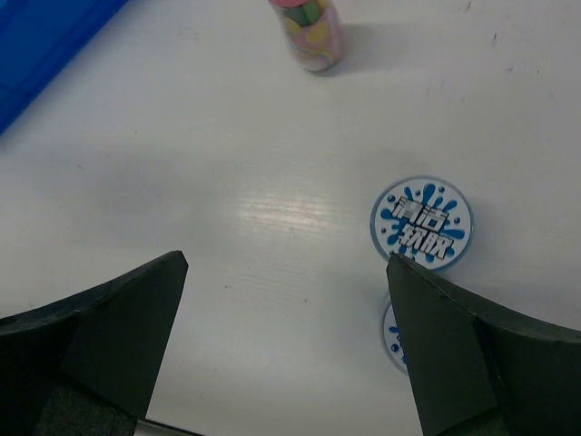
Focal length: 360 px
How much approach distance remains between the fingertips and the blue tray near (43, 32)? Measure in inches. Answer: It's 11.3 inches.
If the gripper moves 4 inches in the direction it points, is it still short of the pink-capped bottle, or not? Answer: yes
What's the horizontal offset of the pink-capped bottle from the tool tip in this view? Measure in inches. Answer: I'd say 0.5 inches to the right.
Is the blue tray found on the right side of the jaws from the camera's view? Answer: no
